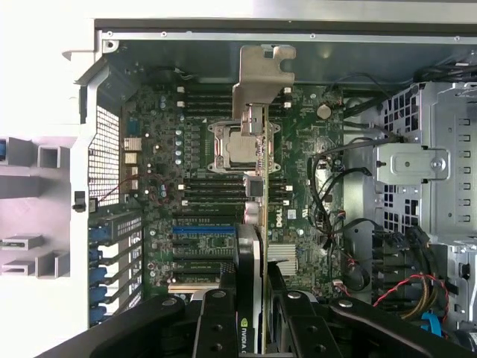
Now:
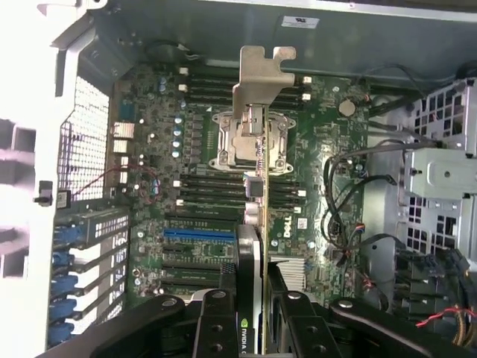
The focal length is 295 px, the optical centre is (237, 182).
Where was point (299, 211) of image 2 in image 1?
[287, 203]
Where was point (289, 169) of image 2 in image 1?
[277, 168]
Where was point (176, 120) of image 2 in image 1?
[176, 132]
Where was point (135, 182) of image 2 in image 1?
[144, 188]
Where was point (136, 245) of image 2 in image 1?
[149, 242]
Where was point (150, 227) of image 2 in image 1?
[161, 226]
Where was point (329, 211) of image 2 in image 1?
[314, 202]
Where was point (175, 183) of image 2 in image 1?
[179, 187]
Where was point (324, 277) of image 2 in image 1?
[314, 259]
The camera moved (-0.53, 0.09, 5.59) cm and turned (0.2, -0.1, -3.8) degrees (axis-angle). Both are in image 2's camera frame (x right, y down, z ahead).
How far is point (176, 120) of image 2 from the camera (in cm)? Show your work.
Match in image 1: (176, 132)
Lens distortion: small
Without the rotation = (176, 132) rotated by (-0.2, 0.1, 3.8) degrees = (180, 129)
Disparity in y = 129 - 120 = 9 px, too small to triangulate
Depth ~ 35.4 cm
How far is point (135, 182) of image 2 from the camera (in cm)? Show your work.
Match in image 1: (144, 188)
Lens distortion: small
Without the rotation = (144, 188) rotated by (-0.2, 0.1, 3.8) degrees = (144, 183)
Disparity in x = 144 - 135 = 9 px, too small to triangulate
Depth ~ 35.8 cm
